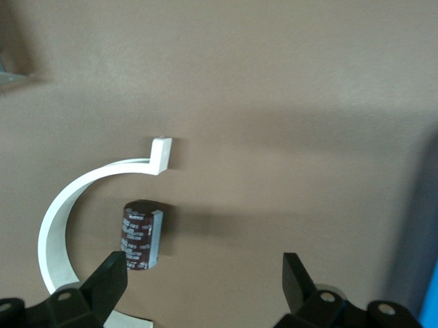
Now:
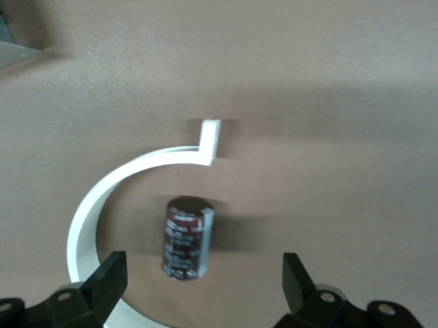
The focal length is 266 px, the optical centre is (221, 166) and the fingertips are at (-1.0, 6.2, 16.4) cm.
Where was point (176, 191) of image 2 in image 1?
[135, 195]
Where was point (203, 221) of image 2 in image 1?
[153, 221]
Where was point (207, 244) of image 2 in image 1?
[157, 239]
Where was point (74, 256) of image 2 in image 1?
[44, 249]
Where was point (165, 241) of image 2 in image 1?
[122, 237]
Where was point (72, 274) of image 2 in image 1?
[41, 265]
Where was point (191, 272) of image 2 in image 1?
[143, 263]
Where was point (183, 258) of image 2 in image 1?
[135, 251]
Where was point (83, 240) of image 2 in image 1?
[53, 235]
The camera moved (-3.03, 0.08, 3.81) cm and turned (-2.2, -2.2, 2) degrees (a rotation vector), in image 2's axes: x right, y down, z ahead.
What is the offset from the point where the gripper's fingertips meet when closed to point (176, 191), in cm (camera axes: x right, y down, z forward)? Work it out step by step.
Match in image 1: (135, 195)
Lens distortion: small
Without the rotation = (135, 195) rotated by (2.2, 2.2, -2) degrees = (147, 187)
Disparity in x = 147 - 176 = -29 px
Pixels from centre = 147 - 221 = -74 px
Depth = (focal length * move right - pixels from centre * move ahead) / disparity = (266 * (-3.03) - (-74) * 3.81) / (-29) = (-805.98 - (-281.94)) / (-29) = -524.04 / (-29) = 18.1 cm
Right of the camera = (x - centre x) * depth / focal length = (176 - 221) * 18.1 / 266 = -3.1 cm
Down from the camera = (y - centre y) * depth / focal length = (191 - 166) * 18.1 / 266 = 1.7 cm
From the fingertips = (right, down, depth) - fingertips = (-3.1, 1.7, 18.1) - (-1.0, 6.2, 16.4) = (-2.1, -4.5, 1.7) cm
Would the fingertips close on that exact spot? no
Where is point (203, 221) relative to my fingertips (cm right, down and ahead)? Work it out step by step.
Match in image 1: (153, 221)
Lens distortion: small
Without the rotation = (153, 221) rotated by (2.2, 2.2, -2) degrees = (166, 212)
Disparity in x = 166 - 203 = -37 px
Pixels from centre = 166 - 221 = -55 px
Depth = (focal length * move right - pixels from centre * move ahead) / disparity = (266 * (-3.03) - (-55) * 3.81) / (-37) = (-805.98 - (-209.55)) / (-37) = -596.43 / (-37) = 16.1 cm
Right of the camera = (x - centre x) * depth / focal length = (203 - 221) * 16.1 / 266 = -1.1 cm
Down from the camera = (y - centre y) * depth / focal length = (221 - 166) * 16.1 / 266 = 3.3 cm
From the fingertips = (right, down, depth) - fingertips = (-1.1, 3.3, 16.1) - (-1.0, 6.2, 16.4) = (-0.1, -2.9, -0.3) cm
Would the fingertips close on that exact spot? no
